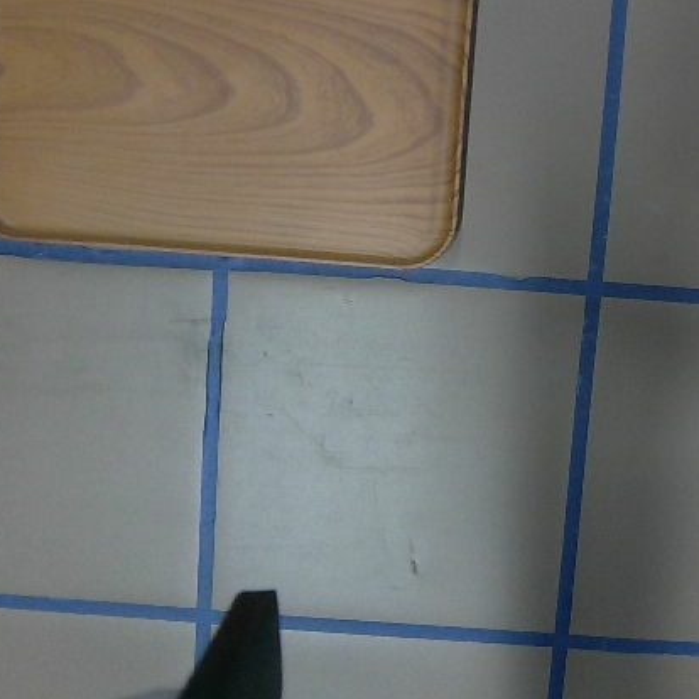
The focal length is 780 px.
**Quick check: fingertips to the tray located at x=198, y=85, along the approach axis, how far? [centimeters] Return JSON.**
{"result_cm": 35.0}

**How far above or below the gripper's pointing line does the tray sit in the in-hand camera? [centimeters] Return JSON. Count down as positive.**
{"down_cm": -16.9}

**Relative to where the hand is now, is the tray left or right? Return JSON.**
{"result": "left"}

